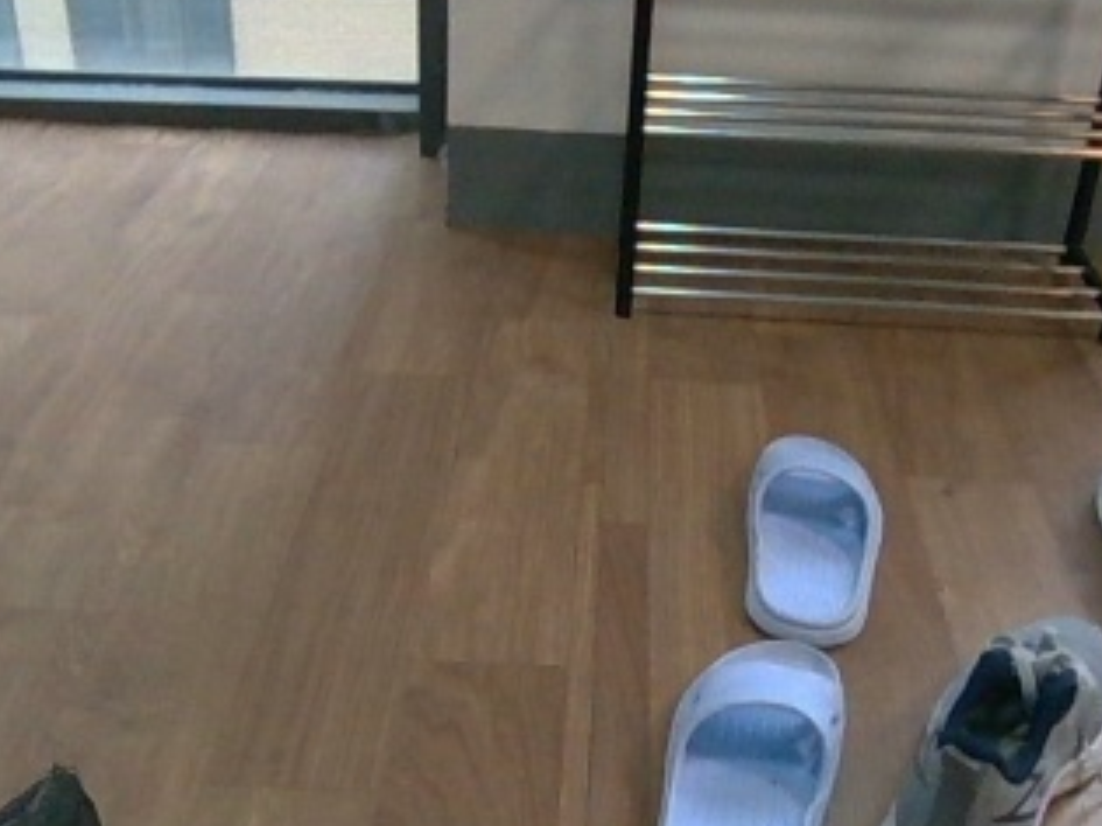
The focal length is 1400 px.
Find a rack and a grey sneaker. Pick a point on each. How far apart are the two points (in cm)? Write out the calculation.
Rack: pixel (676, 264), depth ≈ 151.7 cm
Grey sneaker: pixel (1016, 736), depth ≈ 74.9 cm
Difference across the image ≈ 40.9 cm
Depth difference = 151.7 - 74.9 = 76.8 cm
Straight-line distance = √(difference across the image² + depth difference²) = √(40.9² + 76.8²) = 87.0 cm
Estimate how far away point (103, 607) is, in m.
0.985
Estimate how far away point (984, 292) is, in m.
1.488
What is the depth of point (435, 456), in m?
1.168
